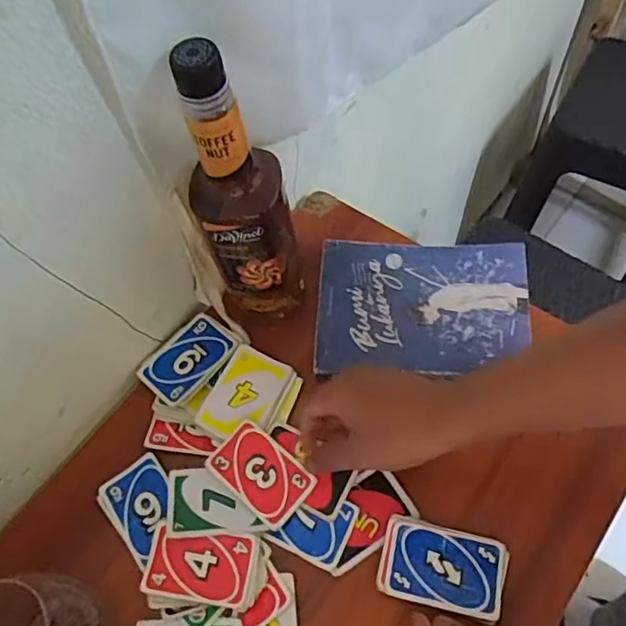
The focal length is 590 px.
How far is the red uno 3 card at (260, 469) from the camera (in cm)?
50.4
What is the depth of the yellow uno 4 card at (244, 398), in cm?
53.4
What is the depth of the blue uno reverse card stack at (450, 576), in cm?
45.9
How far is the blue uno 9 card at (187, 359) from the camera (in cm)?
55.2
